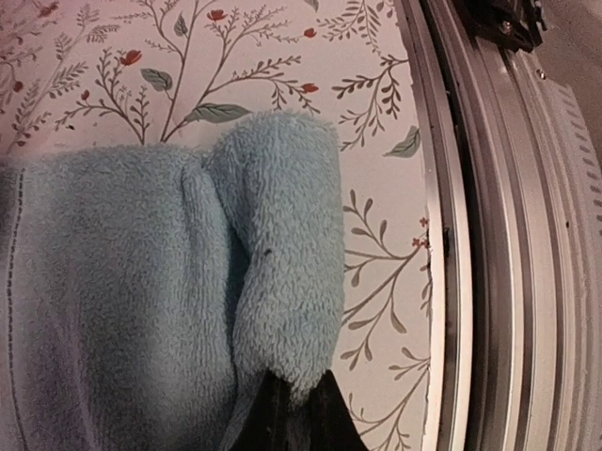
- true distance pixel (98, 405) to pixel (39, 65) (millimetres): 191
- pixel (84, 328) distance from lens (millimetres): 100
- distance from camera to pixel (98, 405) (millimetres): 91
- pixel (86, 291) or pixel (39, 65) farther away: pixel (39, 65)
- direct distance pixel (137, 324)–pixel (319, 359) (millimetres): 66
- pixel (255, 395) camera range (millimetres): 86
- pixel (319, 359) camera distance (millimetres): 85
